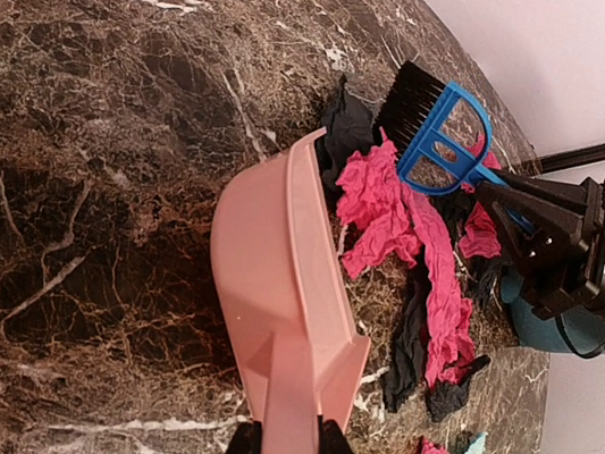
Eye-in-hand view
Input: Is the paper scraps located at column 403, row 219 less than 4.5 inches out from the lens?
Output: no
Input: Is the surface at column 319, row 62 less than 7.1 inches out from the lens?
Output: no
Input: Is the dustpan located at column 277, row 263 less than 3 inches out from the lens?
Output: no
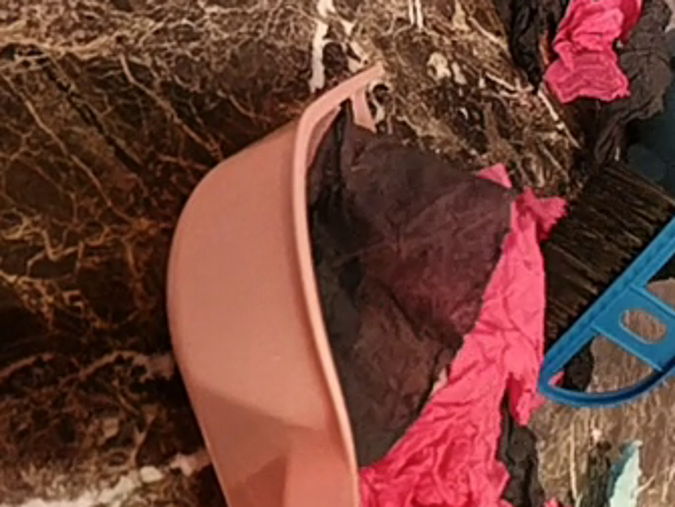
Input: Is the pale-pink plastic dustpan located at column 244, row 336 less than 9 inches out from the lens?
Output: yes
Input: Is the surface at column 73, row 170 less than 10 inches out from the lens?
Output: yes
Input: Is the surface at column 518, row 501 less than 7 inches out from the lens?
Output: no
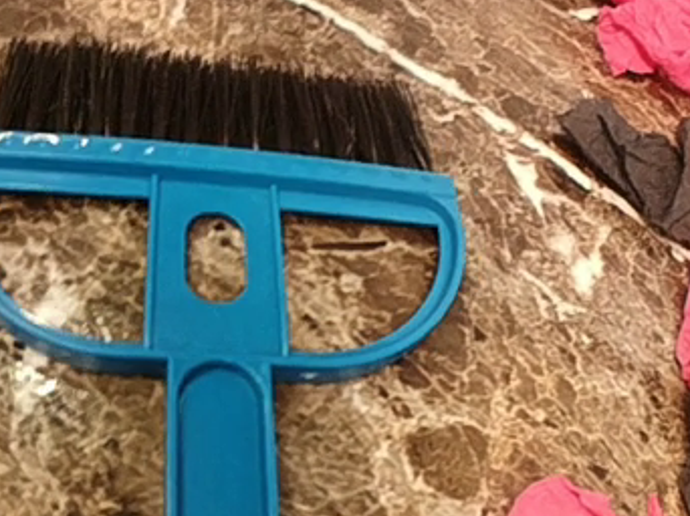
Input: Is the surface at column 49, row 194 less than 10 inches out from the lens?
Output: yes
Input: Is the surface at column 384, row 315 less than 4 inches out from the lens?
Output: no
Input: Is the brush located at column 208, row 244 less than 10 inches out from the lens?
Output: yes
